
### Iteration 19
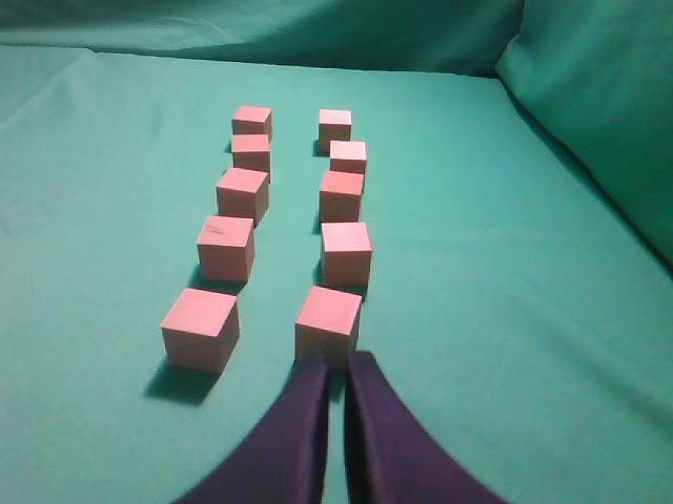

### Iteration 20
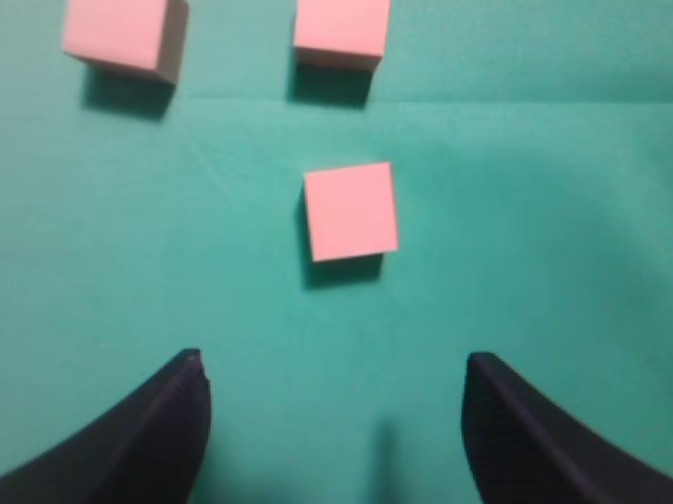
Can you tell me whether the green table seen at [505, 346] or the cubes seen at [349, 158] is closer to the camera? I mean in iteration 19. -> the green table

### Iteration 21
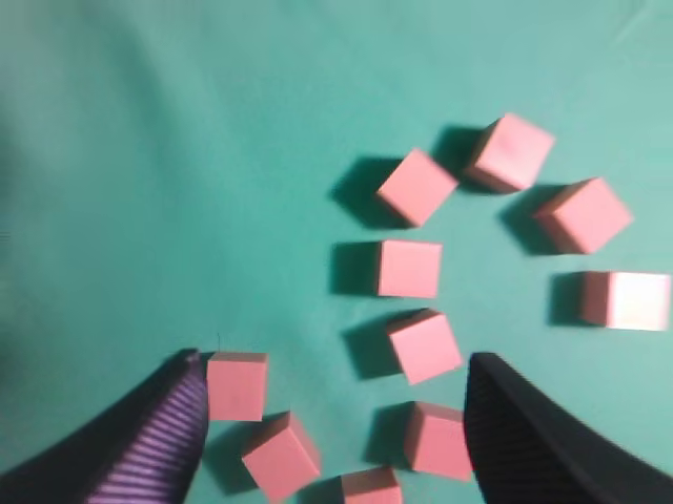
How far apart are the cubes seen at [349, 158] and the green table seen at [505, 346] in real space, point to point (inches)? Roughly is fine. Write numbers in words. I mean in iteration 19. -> eight inches

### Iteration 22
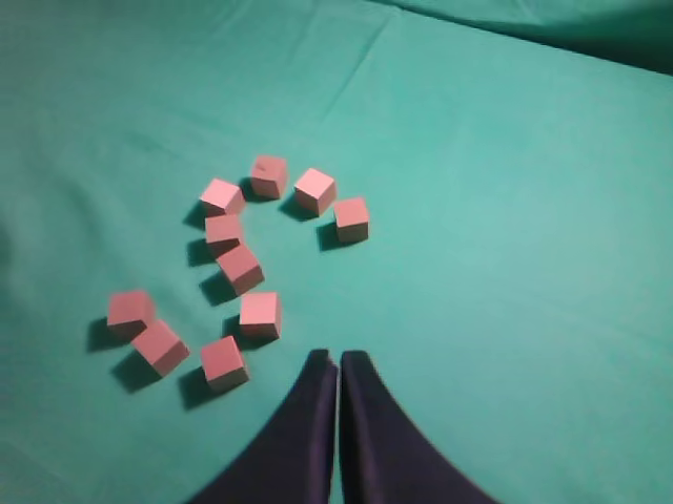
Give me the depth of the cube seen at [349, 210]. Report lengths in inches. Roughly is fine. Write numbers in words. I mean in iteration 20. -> seven inches
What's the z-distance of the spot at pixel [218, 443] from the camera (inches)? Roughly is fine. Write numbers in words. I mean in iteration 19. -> ten inches
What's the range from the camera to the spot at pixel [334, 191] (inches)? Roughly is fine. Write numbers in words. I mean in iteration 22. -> twenty-one inches
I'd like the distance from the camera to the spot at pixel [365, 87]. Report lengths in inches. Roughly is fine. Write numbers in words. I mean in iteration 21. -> thirteen inches
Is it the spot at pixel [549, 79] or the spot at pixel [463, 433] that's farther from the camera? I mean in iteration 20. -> the spot at pixel [549, 79]
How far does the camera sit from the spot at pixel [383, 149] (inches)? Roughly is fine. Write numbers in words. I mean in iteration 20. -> eight inches
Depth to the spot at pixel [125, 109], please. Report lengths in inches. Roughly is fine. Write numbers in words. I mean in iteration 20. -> eight inches
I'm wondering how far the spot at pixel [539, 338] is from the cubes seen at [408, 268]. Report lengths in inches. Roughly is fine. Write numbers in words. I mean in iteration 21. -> four inches
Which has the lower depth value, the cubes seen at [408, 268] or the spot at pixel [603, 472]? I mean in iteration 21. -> the spot at pixel [603, 472]
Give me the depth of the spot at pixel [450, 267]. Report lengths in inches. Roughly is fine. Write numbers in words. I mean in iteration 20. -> eight inches
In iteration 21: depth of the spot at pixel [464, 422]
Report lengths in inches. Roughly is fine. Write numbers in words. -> four inches
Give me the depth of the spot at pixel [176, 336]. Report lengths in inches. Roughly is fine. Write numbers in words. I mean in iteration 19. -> eleven inches
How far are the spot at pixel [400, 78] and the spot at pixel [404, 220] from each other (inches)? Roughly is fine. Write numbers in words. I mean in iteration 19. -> twelve inches
